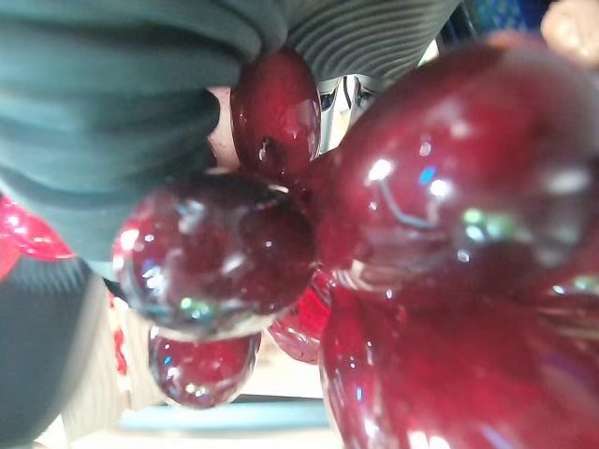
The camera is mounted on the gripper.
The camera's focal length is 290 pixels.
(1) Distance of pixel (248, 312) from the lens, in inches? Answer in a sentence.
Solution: Pixel (248, 312) has a depth from the camera of 3 inches.
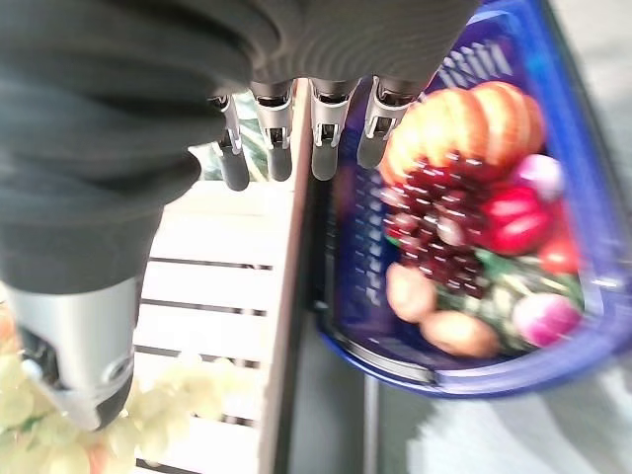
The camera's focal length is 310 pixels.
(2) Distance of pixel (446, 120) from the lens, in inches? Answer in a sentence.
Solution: Pixel (446, 120) has a depth from the camera of 17 inches.
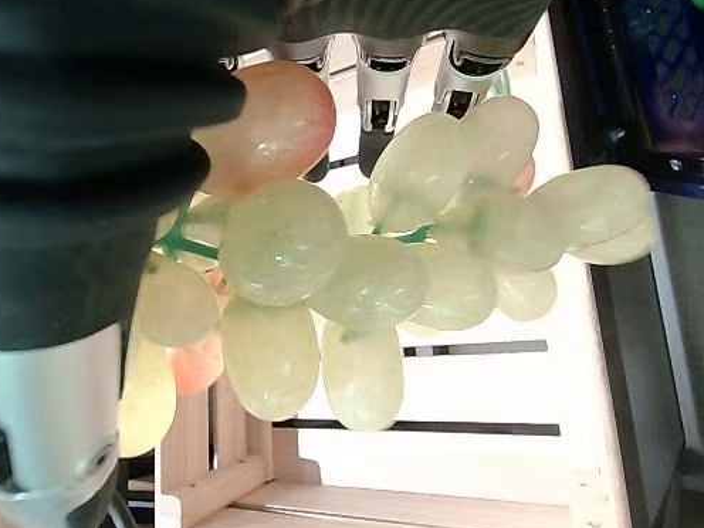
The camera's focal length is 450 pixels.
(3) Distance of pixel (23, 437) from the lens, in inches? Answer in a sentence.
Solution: Pixel (23, 437) has a depth from the camera of 2 inches.
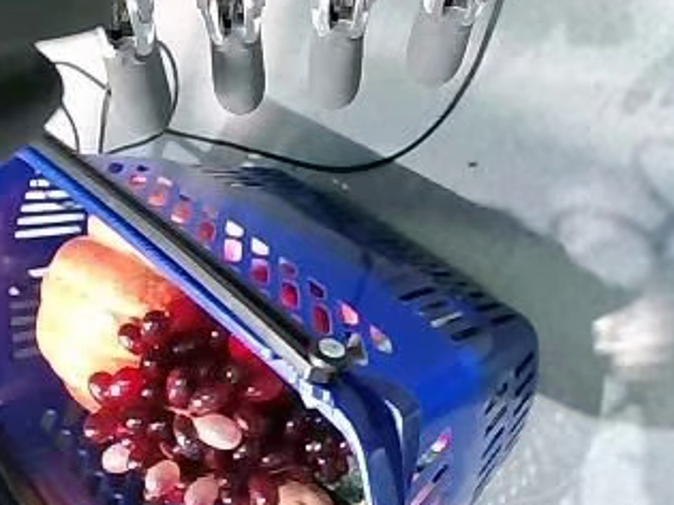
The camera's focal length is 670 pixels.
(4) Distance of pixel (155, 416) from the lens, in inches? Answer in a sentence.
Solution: Pixel (155, 416) has a depth from the camera of 19 inches.
